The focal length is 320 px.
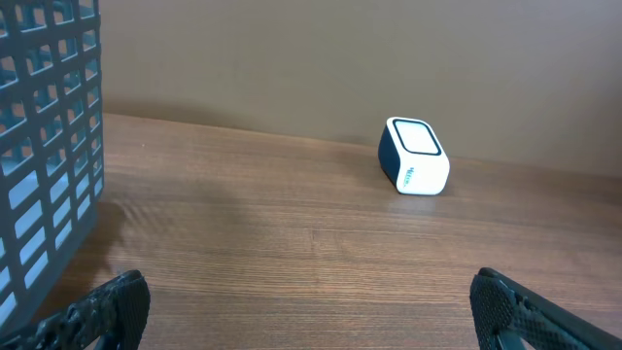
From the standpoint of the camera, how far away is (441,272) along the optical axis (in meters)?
0.365

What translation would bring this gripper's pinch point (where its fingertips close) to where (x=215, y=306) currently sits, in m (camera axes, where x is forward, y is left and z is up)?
(0.181, 0.084, -0.081)

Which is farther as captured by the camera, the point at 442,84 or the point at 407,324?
the point at 442,84

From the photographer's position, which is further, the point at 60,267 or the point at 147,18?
the point at 147,18

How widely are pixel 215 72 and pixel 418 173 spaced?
1.253 ft

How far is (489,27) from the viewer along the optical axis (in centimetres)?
55.5

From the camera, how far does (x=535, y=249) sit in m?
0.442

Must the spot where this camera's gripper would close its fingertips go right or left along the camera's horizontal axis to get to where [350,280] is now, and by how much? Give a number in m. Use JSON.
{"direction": "right", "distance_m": 0.041}

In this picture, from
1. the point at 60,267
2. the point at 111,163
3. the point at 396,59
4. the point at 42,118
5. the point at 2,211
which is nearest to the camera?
the point at 2,211

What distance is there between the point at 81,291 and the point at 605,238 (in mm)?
710

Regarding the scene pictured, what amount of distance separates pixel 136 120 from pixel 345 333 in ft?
1.666

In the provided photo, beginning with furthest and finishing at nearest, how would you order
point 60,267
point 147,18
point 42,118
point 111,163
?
point 147,18, point 111,163, point 60,267, point 42,118

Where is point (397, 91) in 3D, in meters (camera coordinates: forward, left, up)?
(0.604, -0.162, 0.161)

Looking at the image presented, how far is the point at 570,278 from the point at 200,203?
480 millimetres

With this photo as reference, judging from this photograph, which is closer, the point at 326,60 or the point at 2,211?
the point at 2,211

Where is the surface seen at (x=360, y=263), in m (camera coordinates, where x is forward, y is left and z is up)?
(0.354, -0.053, -0.098)

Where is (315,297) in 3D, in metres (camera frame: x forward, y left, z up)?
(0.304, -0.003, -0.117)

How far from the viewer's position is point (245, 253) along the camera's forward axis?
33.7 centimetres

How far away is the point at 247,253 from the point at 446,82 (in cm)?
49.7

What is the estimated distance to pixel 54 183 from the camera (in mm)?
230

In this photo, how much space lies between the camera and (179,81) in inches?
21.62

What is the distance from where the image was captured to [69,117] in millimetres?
236

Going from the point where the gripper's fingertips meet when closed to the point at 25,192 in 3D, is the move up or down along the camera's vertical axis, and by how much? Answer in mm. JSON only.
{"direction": "up", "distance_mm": 23}

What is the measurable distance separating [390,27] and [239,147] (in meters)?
0.330

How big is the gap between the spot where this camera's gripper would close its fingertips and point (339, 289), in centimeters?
23.9

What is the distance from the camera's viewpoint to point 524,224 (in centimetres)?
49.4

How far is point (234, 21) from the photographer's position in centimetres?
50.9
